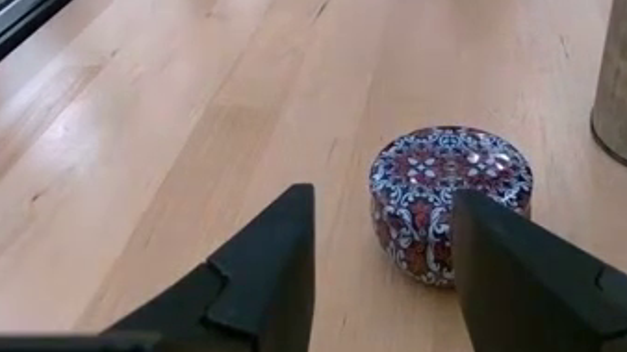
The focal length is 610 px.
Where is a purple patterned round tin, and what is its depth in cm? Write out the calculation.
Pixel: (444, 160)
Opposite edges: (384, 249), (500, 139)
Apparent span = sqrt((500 - 384)**2 + (249 - 139)**2) = 160 px
Actual span ~ 6.3 cm
Distance from the camera = focal length * actual span / apparent span = 610 * 6.3 / 160 = 24.0 cm
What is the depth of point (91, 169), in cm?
32.4
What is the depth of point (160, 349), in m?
0.036
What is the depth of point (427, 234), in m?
0.215
